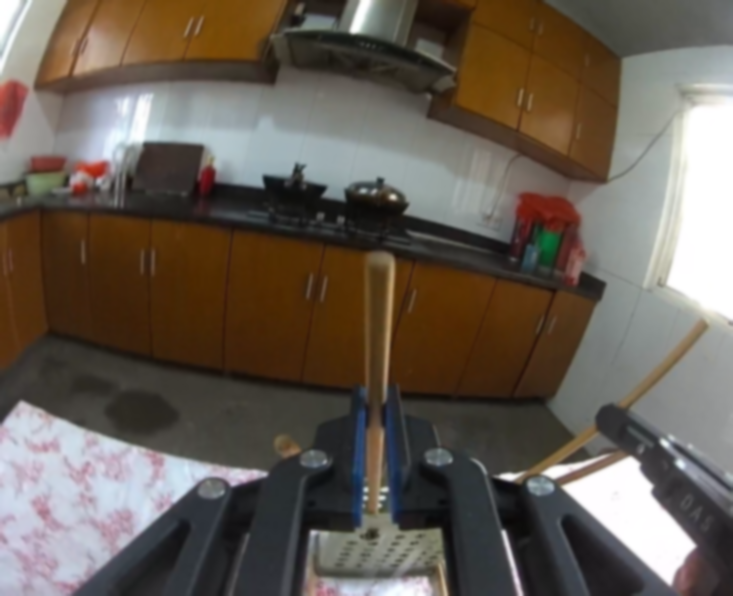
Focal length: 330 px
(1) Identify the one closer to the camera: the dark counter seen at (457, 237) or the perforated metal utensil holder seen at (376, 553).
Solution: The perforated metal utensil holder
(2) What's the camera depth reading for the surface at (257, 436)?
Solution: 1.17 m
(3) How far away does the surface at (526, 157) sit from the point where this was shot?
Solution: 1.83 m
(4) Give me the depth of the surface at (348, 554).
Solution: 0.22 m
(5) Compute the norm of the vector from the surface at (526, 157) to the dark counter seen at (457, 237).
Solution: 0.74 m
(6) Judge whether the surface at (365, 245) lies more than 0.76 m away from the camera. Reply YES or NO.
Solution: YES
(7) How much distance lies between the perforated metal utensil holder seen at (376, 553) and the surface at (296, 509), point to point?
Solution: 0.24 m
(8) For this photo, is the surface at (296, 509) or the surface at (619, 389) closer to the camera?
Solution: The surface at (296, 509)
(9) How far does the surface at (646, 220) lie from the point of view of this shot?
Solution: 1.26 m
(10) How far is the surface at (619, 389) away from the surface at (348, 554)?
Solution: 1.76 m
